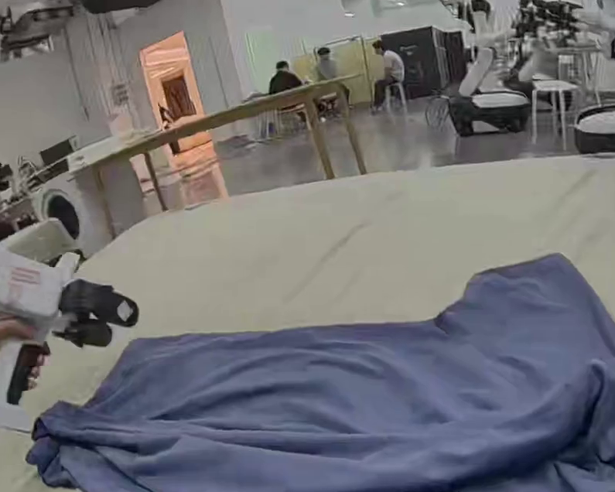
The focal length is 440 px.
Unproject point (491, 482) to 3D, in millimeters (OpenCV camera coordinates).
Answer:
(118, 159, 245)

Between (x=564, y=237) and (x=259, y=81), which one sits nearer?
(x=564, y=237)

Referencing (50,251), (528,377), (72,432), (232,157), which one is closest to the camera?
(528,377)

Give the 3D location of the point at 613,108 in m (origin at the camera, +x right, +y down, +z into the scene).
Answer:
(1.709, -0.893, 2.079)

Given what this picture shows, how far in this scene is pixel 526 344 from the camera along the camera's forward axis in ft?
1.221

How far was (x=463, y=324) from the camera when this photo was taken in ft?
1.412

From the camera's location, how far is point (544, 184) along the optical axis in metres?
0.810

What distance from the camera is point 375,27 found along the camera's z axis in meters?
7.826

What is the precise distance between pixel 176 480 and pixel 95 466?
0.403 feet

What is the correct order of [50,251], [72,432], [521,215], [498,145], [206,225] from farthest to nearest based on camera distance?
[498,145] → [50,251] → [206,225] → [521,215] → [72,432]

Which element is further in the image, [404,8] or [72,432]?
[404,8]

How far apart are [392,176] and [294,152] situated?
4.918 meters

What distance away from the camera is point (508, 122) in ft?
11.423

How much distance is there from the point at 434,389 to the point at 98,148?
295.3 centimetres

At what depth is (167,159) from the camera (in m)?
7.594

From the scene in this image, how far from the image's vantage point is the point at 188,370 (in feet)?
1.723

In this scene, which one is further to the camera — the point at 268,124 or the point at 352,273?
the point at 268,124

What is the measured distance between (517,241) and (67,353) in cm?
78.7

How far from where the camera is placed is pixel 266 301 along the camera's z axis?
649 millimetres

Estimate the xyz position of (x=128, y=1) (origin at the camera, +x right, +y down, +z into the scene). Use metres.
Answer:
(-3.217, -4.078, 6.491)

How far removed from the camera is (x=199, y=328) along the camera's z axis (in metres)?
0.639

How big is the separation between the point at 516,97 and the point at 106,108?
701.0 centimetres

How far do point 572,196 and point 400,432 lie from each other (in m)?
0.621
